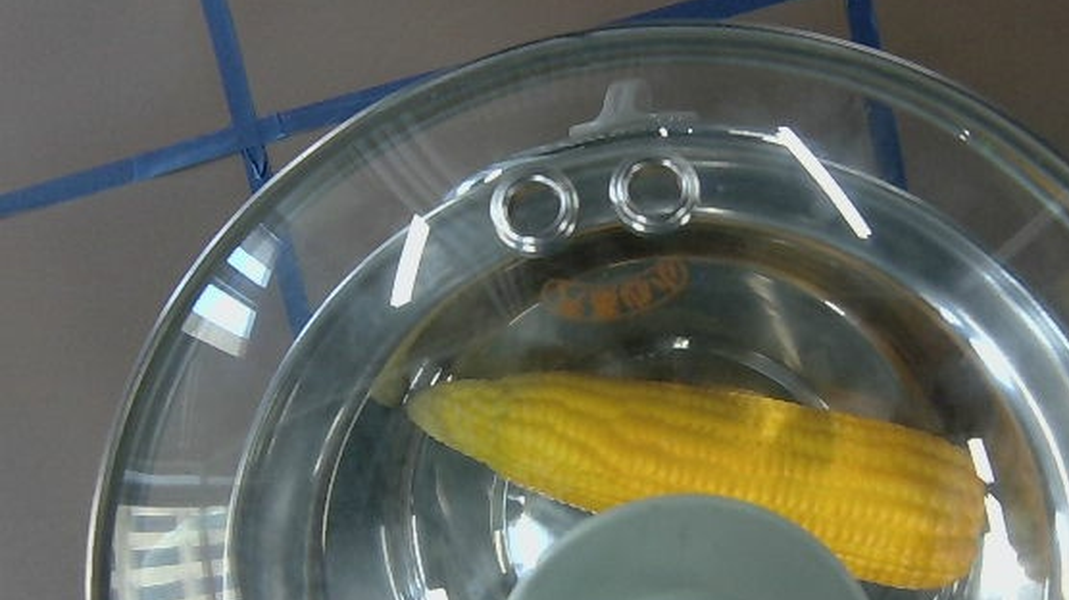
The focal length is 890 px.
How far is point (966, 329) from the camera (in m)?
0.213
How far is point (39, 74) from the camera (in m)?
0.354
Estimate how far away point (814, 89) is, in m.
0.182
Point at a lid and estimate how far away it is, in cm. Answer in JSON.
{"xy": [779, 216], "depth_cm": 20.7}
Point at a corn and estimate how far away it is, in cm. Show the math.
Position in the image: (887, 493)
Edge pixels: (428, 388), (982, 528)
Size in the image = √((982 - 428)² + (528 - 388)²) = 571 px
True size ≈ 16.4 cm
Depth = focal length · true size / size in the image = 890 · 16.4 / 571 = 25.6 cm
